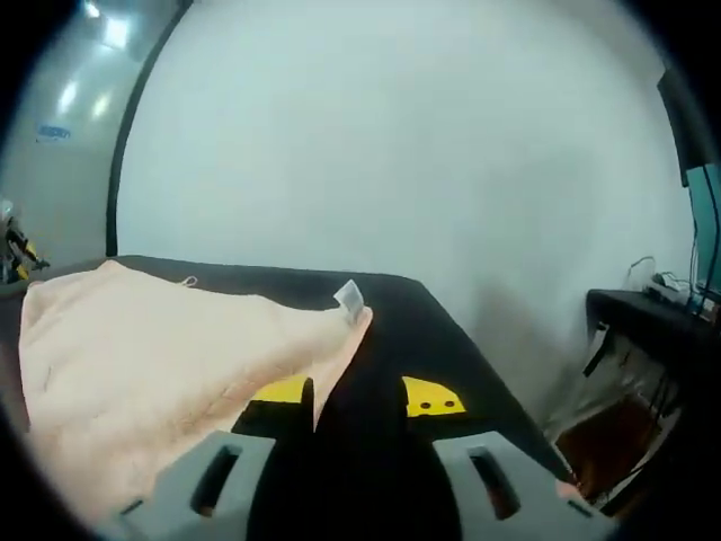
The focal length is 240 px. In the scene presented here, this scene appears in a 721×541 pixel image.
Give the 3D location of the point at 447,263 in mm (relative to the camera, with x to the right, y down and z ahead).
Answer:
(225, -22, 583)

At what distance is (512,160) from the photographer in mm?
507

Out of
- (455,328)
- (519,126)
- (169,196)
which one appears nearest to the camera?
(455,328)

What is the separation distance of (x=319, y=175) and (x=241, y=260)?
0.320m

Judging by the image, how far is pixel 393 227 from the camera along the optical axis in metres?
0.576

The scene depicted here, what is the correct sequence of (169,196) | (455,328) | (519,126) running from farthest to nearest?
(169,196) → (519,126) → (455,328)

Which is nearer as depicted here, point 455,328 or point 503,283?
point 455,328

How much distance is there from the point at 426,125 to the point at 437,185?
0.166 metres

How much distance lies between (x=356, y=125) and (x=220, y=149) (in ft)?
1.350

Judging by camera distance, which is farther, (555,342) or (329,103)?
(555,342)

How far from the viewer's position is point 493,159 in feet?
1.690

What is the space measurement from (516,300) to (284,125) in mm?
820

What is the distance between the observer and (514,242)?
0.555 meters

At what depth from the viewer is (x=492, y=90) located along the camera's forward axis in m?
0.463

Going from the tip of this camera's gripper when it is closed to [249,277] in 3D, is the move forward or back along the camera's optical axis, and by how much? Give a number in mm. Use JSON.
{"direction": "forward", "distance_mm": 337}

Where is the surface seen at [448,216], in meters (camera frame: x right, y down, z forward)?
(0.223, -0.138, 0.560)

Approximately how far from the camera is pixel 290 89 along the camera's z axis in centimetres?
51.5

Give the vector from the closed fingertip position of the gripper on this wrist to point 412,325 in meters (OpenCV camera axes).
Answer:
(0.052, 0.009, 0.150)

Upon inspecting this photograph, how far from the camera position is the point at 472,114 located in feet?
1.620

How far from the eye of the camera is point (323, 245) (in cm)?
59.6

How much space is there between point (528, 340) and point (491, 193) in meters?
0.481

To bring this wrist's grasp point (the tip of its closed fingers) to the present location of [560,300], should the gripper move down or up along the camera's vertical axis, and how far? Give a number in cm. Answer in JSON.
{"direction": "down", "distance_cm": 3.7}

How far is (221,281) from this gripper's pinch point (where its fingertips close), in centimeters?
41.6

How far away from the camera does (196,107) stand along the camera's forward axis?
527 millimetres

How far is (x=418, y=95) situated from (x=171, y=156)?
82.1cm

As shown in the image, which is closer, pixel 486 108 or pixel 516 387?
pixel 486 108

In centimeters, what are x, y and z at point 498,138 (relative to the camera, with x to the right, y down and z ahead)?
(38.1, -36.8, 49.9)
